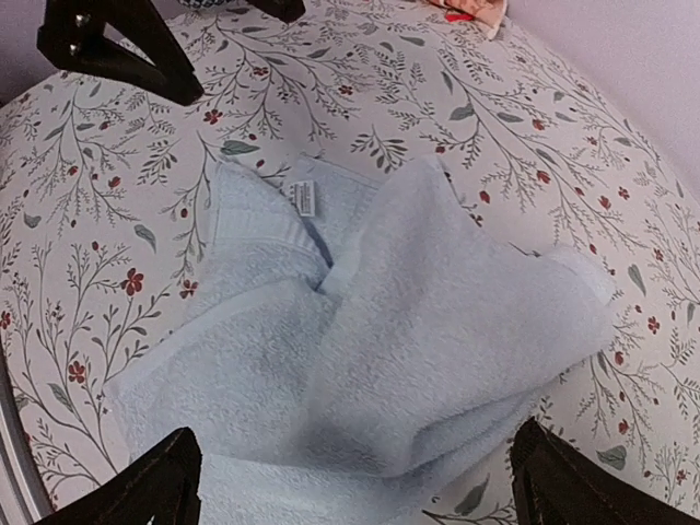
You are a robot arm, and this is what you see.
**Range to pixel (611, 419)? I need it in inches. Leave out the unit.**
8.5

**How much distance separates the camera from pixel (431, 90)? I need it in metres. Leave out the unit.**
0.341

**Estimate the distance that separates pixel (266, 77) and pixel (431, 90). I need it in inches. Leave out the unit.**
6.5

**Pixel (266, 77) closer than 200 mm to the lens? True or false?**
False.

